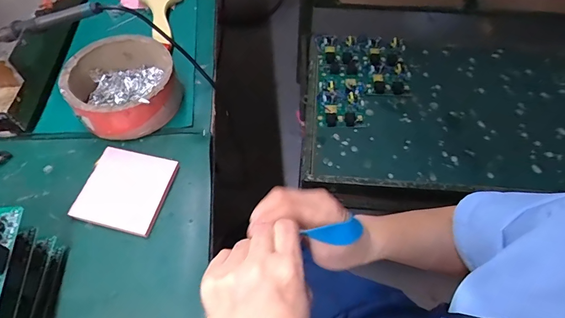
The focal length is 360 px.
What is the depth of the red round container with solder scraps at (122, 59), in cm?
42.6
